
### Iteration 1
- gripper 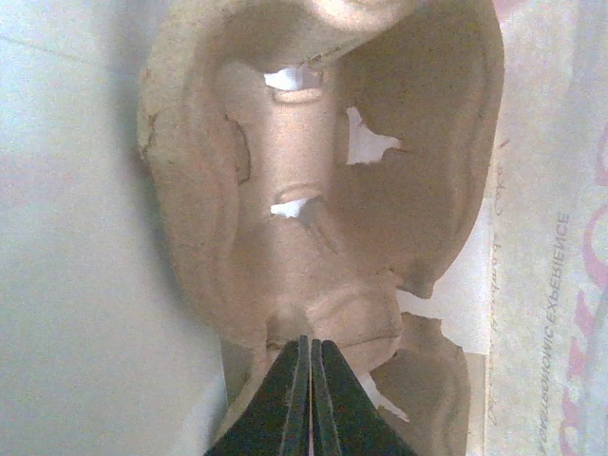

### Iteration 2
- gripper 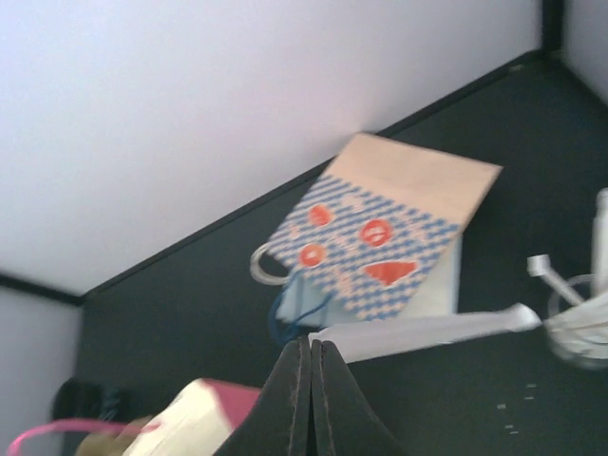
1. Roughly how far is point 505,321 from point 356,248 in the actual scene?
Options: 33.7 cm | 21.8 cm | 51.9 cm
21.8 cm
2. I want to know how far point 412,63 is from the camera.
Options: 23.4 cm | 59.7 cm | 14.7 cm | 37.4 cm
59.7 cm
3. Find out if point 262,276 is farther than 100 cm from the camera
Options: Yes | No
No
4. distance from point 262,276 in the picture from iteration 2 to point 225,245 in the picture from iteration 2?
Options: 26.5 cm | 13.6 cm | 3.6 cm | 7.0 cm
13.6 cm
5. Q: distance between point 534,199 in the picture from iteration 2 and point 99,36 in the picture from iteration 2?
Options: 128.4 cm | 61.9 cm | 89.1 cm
61.9 cm
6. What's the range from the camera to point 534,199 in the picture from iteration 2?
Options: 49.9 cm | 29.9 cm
49.9 cm
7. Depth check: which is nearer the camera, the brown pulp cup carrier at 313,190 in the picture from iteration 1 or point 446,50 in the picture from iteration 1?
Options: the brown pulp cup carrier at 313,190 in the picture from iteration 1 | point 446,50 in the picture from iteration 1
point 446,50 in the picture from iteration 1
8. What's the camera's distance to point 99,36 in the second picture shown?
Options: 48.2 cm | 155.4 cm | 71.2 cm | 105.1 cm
48.2 cm
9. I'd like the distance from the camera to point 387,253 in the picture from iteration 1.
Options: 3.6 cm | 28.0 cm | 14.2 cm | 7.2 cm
14.2 cm
